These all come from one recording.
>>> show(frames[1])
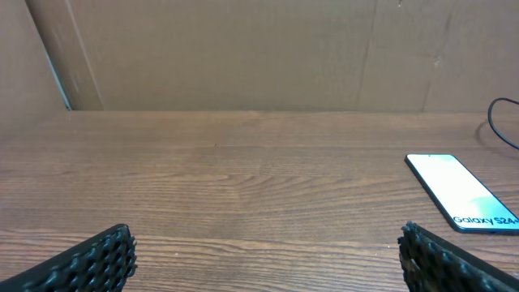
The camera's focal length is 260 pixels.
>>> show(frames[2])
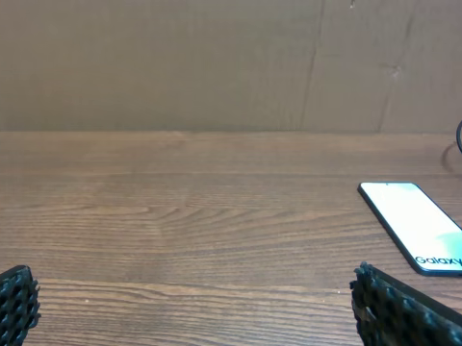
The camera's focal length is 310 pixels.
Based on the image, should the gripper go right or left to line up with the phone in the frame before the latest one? right
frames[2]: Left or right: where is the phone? right
